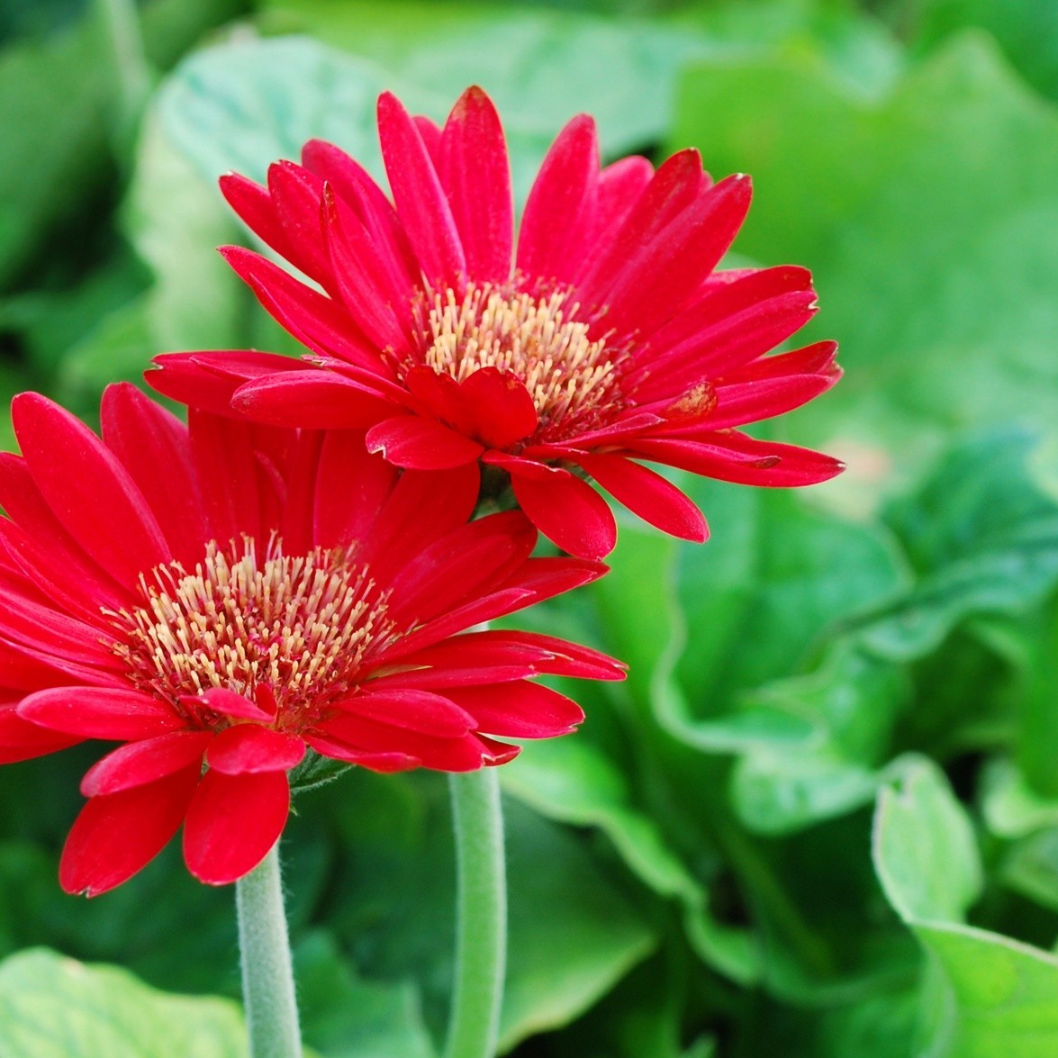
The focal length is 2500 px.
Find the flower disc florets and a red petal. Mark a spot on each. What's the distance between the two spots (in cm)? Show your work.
Flower disc florets: at (256, 633), depth ≈ 30.9 cm
Red petal: at (739, 458), depth ≈ 29.0 cm
Offset across the image ≈ 6.3 cm
Depth offset = 30.9 - 29.0 = 1.9 cm
Distance = √(offset across the image² + depth offset²) = √(6.3² + 1.9²) = 6.6 cm
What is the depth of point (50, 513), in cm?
30.5
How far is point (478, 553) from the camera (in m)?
0.299
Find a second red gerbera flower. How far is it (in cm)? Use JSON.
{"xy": [222, 628], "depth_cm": 30.7}
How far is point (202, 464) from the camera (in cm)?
31.2
